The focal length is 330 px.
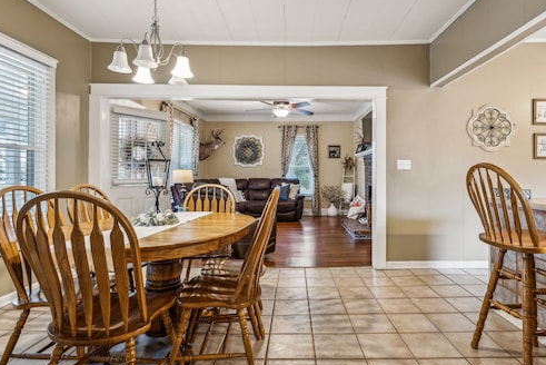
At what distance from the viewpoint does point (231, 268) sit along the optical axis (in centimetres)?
219

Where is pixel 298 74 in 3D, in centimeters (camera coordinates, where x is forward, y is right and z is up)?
(380, 30, 124)

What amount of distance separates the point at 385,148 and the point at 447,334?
2085mm

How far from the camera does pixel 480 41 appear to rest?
263 centimetres

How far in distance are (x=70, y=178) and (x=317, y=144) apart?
5871mm

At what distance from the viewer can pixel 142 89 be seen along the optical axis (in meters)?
3.86

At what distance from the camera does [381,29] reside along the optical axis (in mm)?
3387

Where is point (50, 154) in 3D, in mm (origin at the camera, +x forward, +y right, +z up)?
(3331, -2093, 270)

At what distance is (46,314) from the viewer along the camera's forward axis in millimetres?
2681

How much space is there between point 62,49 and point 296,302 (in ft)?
10.9

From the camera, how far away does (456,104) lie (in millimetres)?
3635

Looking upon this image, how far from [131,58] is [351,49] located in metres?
2.51

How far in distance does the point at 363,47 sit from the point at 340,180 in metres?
5.02

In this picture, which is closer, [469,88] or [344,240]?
[469,88]

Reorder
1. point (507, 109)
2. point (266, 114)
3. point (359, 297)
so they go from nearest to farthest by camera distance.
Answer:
1. point (359, 297)
2. point (507, 109)
3. point (266, 114)

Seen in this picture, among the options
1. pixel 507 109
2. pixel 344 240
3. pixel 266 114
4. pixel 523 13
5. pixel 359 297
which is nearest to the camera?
pixel 523 13

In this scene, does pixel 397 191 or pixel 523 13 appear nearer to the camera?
pixel 523 13

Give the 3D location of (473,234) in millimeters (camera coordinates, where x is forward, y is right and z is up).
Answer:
(3637, 2269, -585)

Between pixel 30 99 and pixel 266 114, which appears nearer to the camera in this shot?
pixel 30 99

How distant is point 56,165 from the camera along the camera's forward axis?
135 inches

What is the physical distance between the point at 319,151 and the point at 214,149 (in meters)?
2.64

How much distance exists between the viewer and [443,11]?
2.98 metres

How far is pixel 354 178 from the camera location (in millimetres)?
8415
